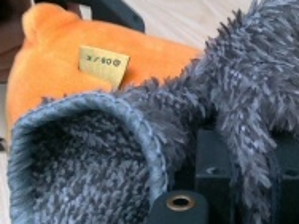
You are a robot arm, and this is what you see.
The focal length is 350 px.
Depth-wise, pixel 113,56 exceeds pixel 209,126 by 4.6 centimetres.
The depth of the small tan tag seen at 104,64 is 14.2 centimetres.
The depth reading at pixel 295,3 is 8.8 centimetres.
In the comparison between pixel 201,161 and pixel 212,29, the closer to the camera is pixel 201,161.
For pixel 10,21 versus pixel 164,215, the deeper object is pixel 10,21.
